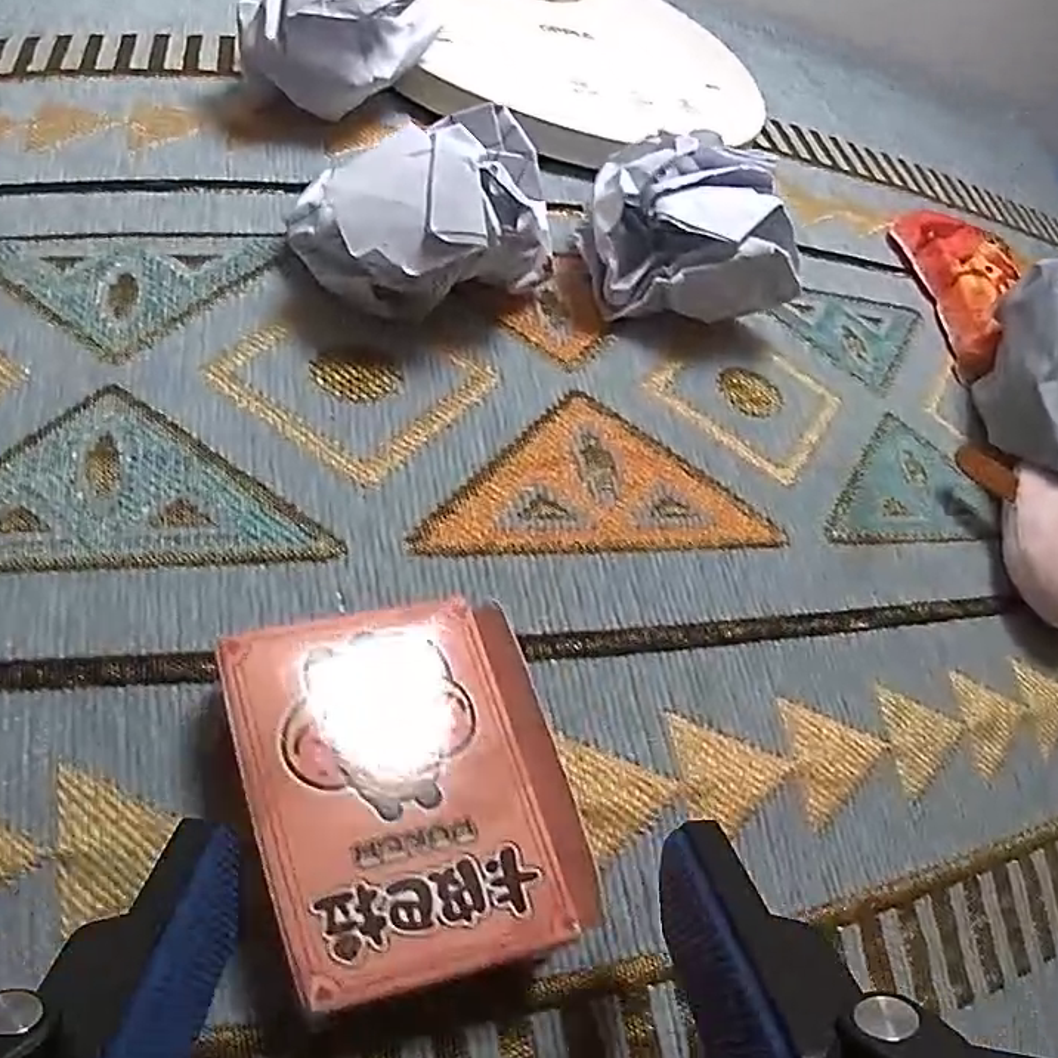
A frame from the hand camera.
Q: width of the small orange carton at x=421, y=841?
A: About 4.3 centimetres, judging by the image.
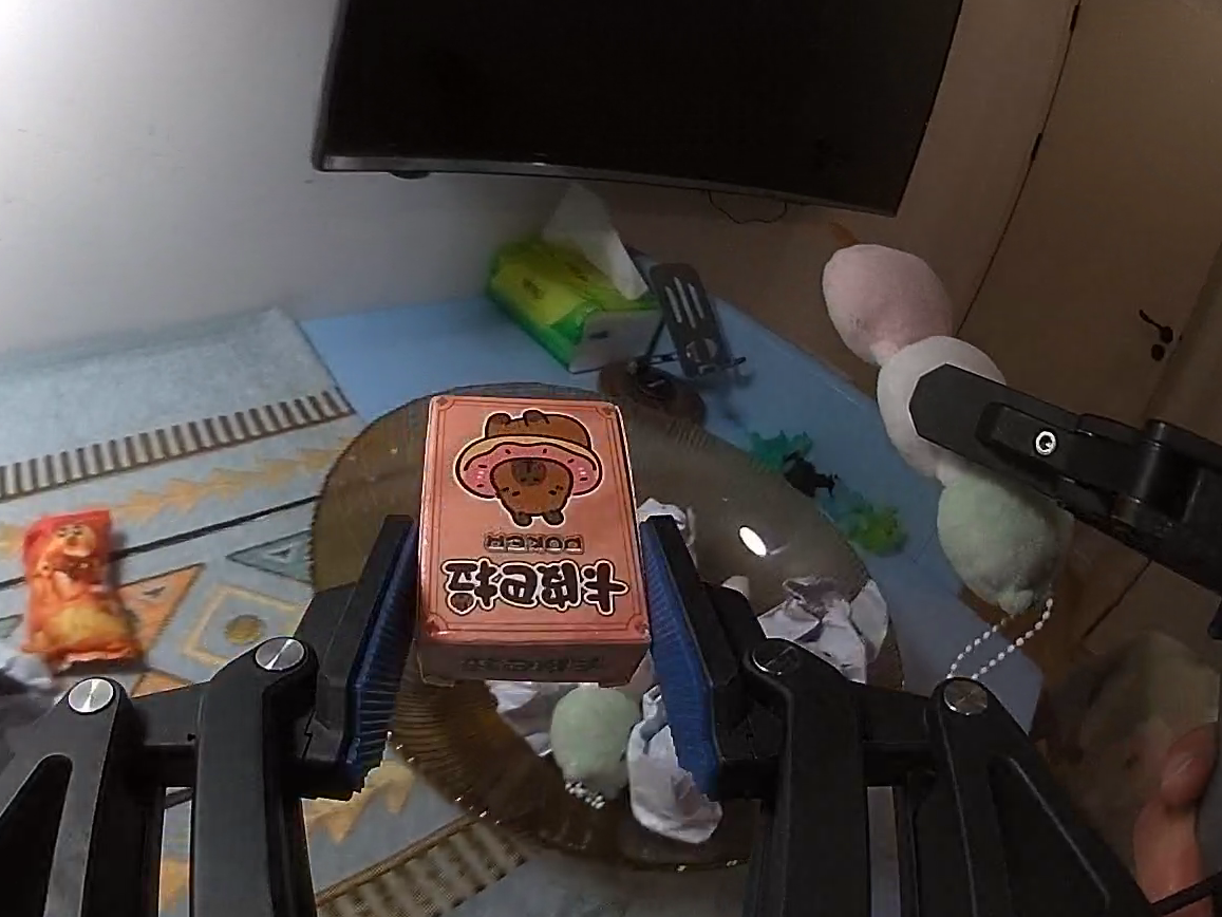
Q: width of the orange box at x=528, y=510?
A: About 3.9 centimetres, judging by the image.
